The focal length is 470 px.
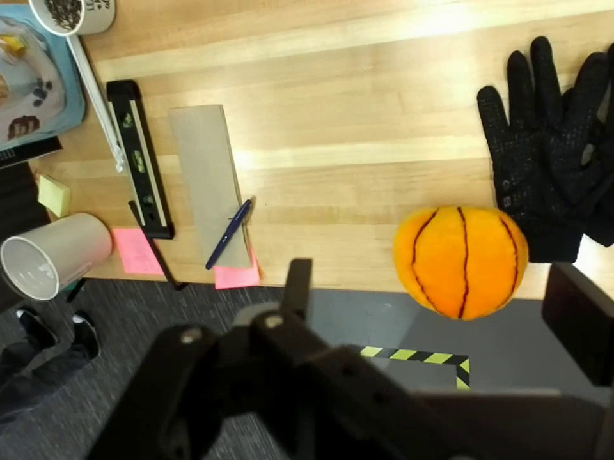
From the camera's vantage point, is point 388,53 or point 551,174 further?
point 388,53

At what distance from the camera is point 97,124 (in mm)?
673

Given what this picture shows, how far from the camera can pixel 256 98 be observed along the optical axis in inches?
22.50

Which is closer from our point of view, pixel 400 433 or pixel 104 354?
pixel 400 433

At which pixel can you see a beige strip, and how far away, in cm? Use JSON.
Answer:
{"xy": [201, 162], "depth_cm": 63.2}

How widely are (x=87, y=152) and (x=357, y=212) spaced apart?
0.405 m

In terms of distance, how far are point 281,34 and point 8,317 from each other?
2696mm

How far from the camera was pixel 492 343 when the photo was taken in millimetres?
1630

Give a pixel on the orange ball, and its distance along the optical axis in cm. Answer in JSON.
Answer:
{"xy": [460, 262], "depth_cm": 43.3}

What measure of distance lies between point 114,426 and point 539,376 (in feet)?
5.965

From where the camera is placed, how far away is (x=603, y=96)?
0.414 metres

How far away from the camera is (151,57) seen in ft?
1.978

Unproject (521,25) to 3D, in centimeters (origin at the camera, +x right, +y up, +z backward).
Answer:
(20.4, 19.6, -43.2)

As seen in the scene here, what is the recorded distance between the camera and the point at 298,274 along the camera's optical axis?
14.6 cm

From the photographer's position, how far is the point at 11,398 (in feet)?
6.988

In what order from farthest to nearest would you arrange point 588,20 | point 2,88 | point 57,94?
point 57,94 → point 2,88 → point 588,20

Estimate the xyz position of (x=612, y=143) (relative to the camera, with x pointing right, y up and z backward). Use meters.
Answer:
(0.280, 0.080, -0.409)

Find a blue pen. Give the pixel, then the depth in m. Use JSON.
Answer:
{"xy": [229, 234], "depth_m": 0.649}

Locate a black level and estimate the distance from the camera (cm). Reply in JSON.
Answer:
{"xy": [139, 160], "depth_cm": 65.0}

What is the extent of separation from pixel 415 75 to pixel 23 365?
2578 millimetres

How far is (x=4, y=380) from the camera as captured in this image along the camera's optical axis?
231.9cm
